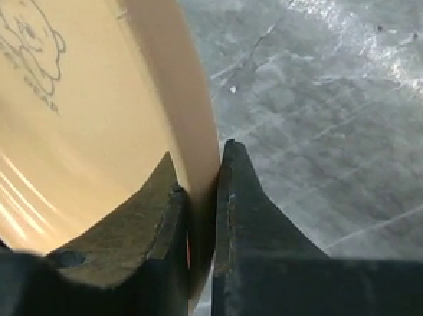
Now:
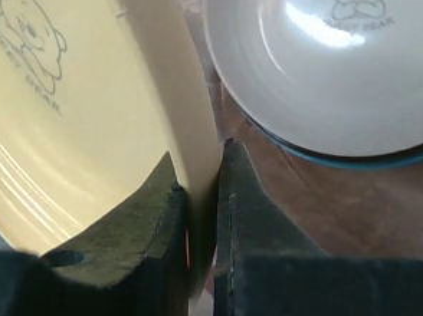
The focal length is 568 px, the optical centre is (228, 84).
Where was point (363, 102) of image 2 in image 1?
out of view
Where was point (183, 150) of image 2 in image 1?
moved
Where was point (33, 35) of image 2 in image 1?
moved
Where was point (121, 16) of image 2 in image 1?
moved
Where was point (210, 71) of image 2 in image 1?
out of view
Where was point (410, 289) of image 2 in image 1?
on the gripper
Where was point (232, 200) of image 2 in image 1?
on the gripper
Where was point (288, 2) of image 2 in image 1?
out of view
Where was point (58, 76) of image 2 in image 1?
moved
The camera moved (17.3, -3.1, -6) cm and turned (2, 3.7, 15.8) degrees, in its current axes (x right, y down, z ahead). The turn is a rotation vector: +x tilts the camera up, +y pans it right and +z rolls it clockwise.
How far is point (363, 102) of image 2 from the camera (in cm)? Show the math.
In image 1: out of view, so can't triangulate
Depth ≈ 34.1 cm
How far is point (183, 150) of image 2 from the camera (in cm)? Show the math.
In image 1: it moved, so can't triangulate
Depth ≈ 11.2 cm
